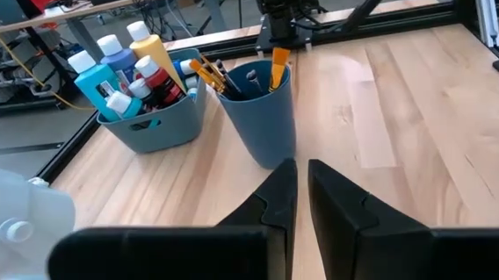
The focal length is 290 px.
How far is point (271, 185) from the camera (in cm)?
8.1
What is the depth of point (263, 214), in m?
0.064
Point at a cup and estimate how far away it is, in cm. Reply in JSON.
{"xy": [259, 105], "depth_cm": 29.2}
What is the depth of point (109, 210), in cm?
38.0
